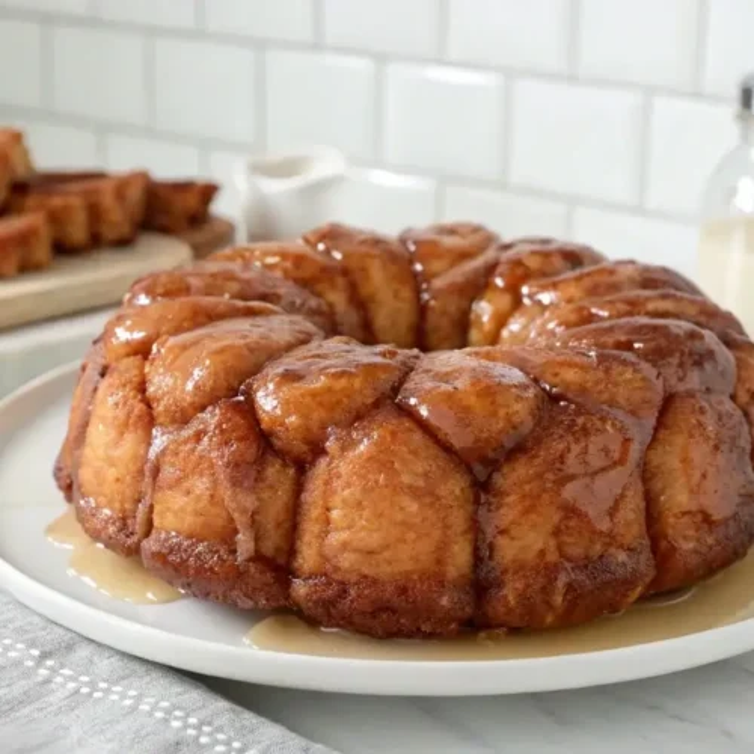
Q1. Of the caramel sauce pool near column 107, row 566 and the white pitcher, which lies nearer to the camera?
A1. the caramel sauce pool

